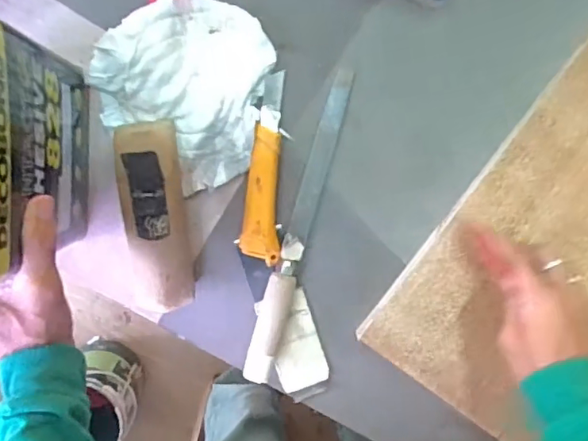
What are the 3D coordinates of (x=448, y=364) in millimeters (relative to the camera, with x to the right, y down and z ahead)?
(160, 149, 549)

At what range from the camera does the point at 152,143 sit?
18.36 inches

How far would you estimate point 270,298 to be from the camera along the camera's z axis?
20.28 inches

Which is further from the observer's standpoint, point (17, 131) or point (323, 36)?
point (323, 36)

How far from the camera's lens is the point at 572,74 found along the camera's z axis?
52.3cm

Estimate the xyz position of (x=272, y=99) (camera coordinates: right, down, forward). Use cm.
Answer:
(-2.1, -11.8, 51.9)

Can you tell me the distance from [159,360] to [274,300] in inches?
33.25

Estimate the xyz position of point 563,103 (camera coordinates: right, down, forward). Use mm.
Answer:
(267, -116, 527)

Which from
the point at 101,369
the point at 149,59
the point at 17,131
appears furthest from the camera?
the point at 101,369

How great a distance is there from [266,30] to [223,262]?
0.227 meters

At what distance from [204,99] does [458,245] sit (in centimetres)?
28.5

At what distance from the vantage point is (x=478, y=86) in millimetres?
533

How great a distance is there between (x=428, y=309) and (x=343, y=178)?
6.27 inches

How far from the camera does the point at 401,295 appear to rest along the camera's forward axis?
21.06 inches

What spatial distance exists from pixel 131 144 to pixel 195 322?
0.622 feet

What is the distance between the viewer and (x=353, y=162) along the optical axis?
530 mm

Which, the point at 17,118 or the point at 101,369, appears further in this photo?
the point at 101,369

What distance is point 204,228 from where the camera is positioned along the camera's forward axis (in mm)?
527

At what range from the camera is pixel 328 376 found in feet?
1.826

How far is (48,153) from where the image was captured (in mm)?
391

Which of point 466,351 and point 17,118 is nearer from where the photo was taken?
point 17,118

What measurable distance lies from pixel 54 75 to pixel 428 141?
348 millimetres

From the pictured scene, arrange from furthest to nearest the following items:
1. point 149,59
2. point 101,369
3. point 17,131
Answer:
point 101,369
point 149,59
point 17,131
